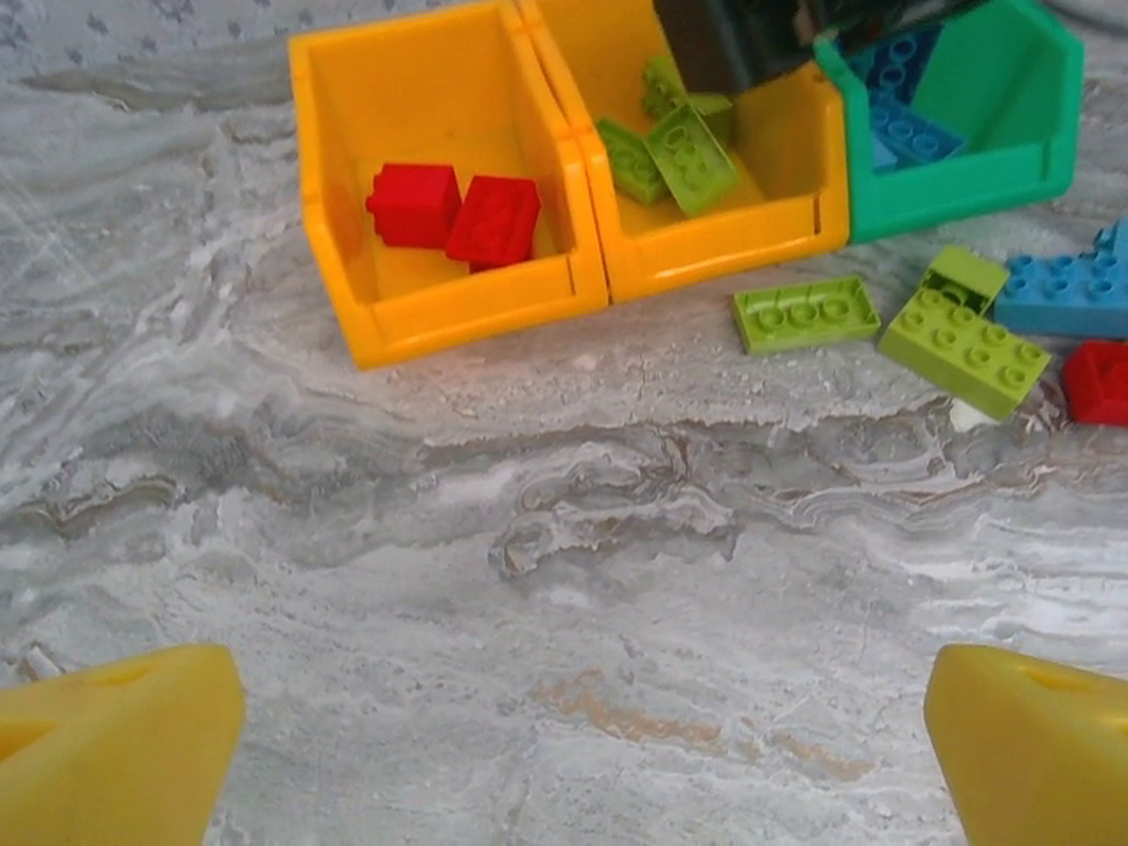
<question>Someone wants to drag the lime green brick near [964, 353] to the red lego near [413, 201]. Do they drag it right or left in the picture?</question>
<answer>Left</answer>
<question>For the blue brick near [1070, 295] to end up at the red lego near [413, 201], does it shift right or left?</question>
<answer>Left</answer>
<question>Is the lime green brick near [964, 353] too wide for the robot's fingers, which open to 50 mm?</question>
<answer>No</answer>
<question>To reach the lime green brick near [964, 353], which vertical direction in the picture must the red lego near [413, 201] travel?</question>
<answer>Down</answer>
